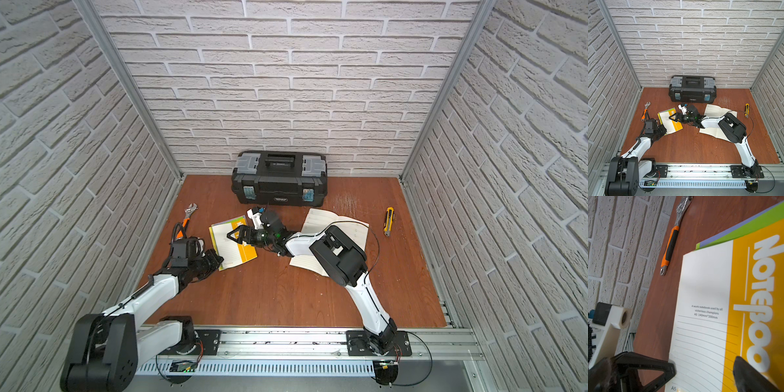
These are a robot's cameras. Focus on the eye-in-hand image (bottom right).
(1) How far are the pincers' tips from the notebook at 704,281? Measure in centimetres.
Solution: Approximately 11.9 cm.
